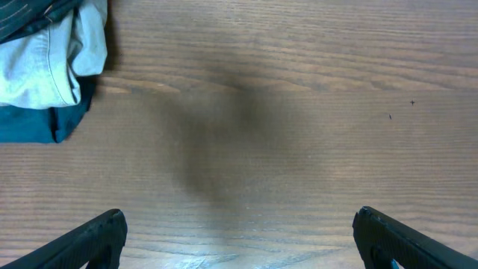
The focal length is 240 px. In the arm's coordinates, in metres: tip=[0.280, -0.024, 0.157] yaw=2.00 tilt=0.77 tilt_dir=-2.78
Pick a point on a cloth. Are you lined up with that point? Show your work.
Cloth: at (58, 54)
Going straight down, the gripper lands at: (228, 215)
Error right in the picture ≈ -0.167 m
Error up in the picture ≈ 0.142 m
Picture right, in the arm's axes = (cos(yaw), sin(yaw)) = (cos(2.00), sin(2.00)) = (-0.416, 0.909)
Picture up, in the arm's axes = (-sin(yaw), cos(yaw)) = (-0.909, -0.416)
Move = error right · picture right + error up · picture up = -0.167 · (-0.416, 0.909) + 0.142 · (-0.909, -0.416) = (-0.060, -0.211) m
New position = tip + move = (0.280, -0.024) + (-0.060, -0.211) = (0.220, -0.235) m
Length of the move = √((-0.060)² + (-0.211)²) = 0.219 m
Lined up (within 0.02 m)? 0.219 ≥ 0.02, so no
